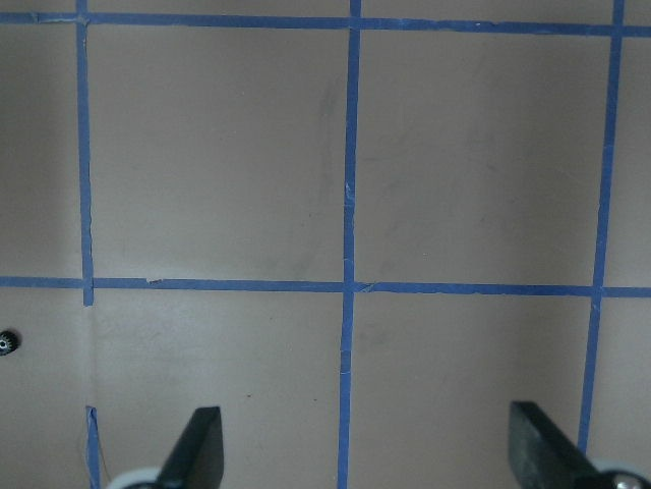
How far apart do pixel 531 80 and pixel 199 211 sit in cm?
32.6

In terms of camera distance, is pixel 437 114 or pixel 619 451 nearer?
pixel 437 114

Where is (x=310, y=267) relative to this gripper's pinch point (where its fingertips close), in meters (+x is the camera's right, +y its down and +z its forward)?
(-0.028, -0.036, 0.287)

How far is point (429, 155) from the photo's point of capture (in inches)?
17.16

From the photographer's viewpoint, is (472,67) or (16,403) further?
(16,403)

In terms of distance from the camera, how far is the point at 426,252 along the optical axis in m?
0.447

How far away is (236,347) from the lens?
456 millimetres

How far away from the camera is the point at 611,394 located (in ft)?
1.529

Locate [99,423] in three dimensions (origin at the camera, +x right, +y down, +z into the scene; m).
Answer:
(-0.224, 0.175, 0.463)

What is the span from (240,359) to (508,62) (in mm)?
371

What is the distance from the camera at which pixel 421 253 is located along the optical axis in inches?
17.59

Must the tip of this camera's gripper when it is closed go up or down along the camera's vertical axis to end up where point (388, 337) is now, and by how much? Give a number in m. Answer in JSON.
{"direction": "down", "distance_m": 0.032}

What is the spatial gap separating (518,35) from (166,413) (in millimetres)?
484

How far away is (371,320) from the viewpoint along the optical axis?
1.490 ft

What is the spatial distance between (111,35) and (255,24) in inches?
5.08

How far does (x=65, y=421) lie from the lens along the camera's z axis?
46.3 centimetres

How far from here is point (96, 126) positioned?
1.408ft

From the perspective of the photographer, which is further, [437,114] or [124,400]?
[124,400]

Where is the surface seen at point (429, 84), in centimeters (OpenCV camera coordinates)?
(9.2, -14.5, 42.8)

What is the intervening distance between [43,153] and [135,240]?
0.375 feet

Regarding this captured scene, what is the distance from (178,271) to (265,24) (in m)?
0.238

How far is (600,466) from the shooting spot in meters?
0.475

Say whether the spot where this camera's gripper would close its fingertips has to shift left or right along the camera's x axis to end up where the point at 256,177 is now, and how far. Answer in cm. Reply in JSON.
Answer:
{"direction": "left", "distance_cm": 7.7}

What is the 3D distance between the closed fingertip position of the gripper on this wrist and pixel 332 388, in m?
0.313

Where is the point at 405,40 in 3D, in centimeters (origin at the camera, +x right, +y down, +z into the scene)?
(6.9, -18.3, 42.3)
